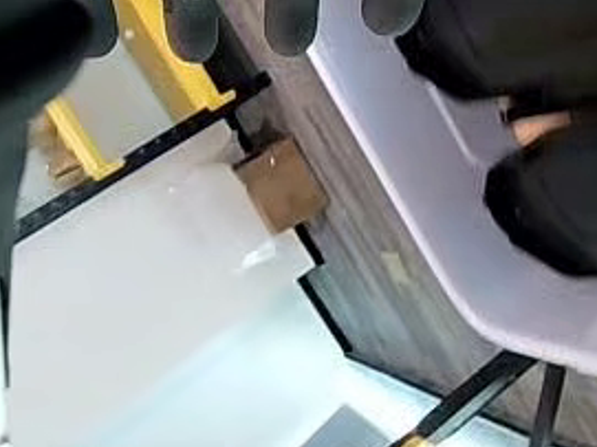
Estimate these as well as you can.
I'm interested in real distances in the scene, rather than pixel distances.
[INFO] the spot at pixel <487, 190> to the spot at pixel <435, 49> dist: 0.115 metres
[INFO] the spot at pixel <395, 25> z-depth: 0.175 metres
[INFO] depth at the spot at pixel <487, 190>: 0.508 metres
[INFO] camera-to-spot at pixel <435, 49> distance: 0.455 metres
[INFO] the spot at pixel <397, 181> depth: 0.506 metres
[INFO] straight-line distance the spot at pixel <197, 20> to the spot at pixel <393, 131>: 0.341 metres
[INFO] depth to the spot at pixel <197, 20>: 0.178 metres
